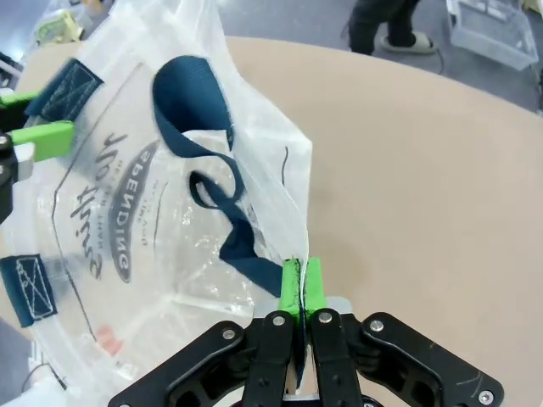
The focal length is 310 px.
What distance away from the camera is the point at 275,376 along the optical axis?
7.9 centimetres

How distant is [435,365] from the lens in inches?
2.97

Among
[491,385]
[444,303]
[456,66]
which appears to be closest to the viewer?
[491,385]

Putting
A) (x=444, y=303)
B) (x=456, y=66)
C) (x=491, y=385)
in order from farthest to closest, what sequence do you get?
1. (x=456, y=66)
2. (x=444, y=303)
3. (x=491, y=385)

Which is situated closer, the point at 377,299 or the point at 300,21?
the point at 377,299

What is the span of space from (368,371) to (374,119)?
0.37 meters

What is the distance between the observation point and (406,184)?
1.253 feet

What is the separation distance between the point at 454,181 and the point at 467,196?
0.03 m

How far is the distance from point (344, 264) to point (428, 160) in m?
0.18

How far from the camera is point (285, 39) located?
1.46 meters

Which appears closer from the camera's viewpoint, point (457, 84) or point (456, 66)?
point (457, 84)

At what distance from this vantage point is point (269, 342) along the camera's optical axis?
0.301 feet

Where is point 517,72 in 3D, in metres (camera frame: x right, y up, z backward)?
(1.388, 0.791, -1.249)

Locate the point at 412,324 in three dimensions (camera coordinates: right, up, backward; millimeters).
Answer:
(172, -145, -344)

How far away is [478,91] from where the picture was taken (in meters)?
0.40

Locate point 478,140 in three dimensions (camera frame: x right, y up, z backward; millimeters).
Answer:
(303, 104, -383)

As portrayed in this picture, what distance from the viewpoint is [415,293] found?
0.35 metres

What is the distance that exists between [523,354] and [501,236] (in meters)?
0.19

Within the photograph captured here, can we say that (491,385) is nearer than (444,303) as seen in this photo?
Yes

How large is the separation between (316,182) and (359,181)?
0.183ft

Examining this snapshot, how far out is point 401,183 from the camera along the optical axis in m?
0.38

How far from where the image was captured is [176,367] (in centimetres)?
8.2

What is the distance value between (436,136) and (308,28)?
137.7 cm
